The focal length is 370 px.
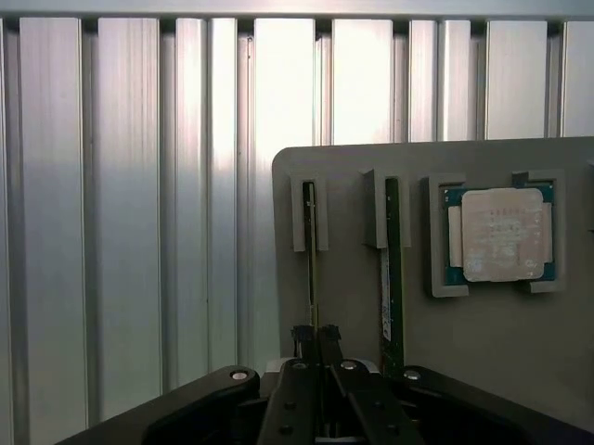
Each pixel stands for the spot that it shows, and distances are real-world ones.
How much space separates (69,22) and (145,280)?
13.8 centimetres

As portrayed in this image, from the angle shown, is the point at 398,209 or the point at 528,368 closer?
the point at 398,209

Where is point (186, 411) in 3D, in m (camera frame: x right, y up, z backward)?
(-0.025, -0.043, -0.084)

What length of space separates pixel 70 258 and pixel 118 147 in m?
0.063

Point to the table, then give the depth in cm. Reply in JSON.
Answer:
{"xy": [121, 233], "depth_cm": 18.8}

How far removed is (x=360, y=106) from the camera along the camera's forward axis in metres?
0.186

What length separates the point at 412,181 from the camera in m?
0.175

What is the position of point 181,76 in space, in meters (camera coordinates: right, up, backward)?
(-0.059, 0.077, -0.186)

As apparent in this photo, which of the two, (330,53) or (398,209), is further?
(330,53)

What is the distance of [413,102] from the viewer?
186mm

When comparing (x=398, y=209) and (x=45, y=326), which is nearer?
(x=398, y=209)

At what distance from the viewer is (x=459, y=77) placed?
18.6 centimetres

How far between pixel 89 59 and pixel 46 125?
4.1 cm

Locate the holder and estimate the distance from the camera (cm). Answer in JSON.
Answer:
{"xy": [345, 233], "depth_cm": 17.7}

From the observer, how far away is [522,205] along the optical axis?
0.544 feet

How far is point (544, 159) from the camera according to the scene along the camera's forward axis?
0.178 meters

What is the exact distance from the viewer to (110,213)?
0.188m

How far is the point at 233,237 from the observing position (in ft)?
0.616

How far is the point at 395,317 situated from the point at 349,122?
0.098 metres

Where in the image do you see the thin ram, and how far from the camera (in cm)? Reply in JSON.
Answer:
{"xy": [313, 249], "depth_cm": 16.2}
